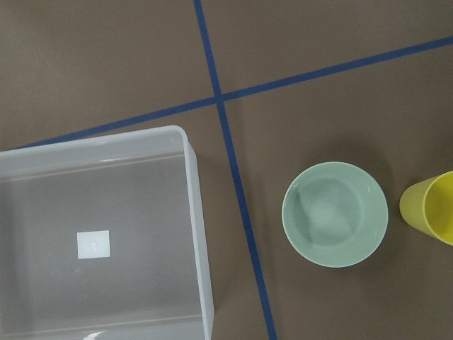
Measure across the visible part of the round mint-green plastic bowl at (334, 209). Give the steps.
Real size ≈ 12.1 cm
Edges: (298, 251), (372, 177)
Apparent size = √((372 - 298)² + (251 - 177)²) = 105 px
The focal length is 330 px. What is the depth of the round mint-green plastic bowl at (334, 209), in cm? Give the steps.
Distance = focal length · real size / apparent size = 330 · 12.1 / 105 = 38.0 cm
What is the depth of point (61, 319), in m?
0.433
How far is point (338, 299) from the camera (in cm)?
40.8
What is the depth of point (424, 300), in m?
0.398
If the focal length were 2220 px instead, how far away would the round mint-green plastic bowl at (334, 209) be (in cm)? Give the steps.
Distance = focal length · real size / apparent size = 2220 · 12.1 / 105 = 255.8 cm
